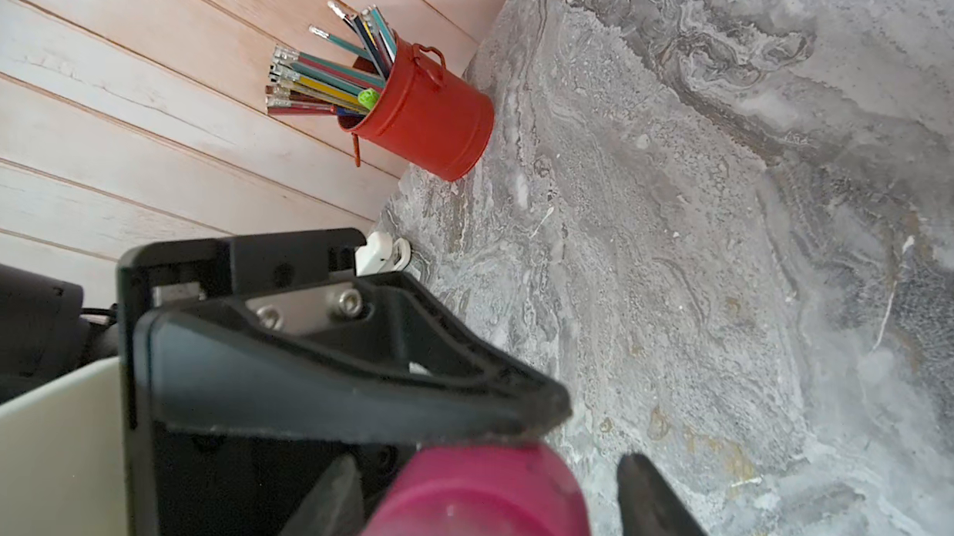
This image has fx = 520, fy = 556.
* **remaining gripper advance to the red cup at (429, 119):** 38cm
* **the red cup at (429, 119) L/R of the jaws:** Left
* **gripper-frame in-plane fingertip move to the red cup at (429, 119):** 6cm left, 6cm down
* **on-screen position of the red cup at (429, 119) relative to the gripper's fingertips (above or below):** Above
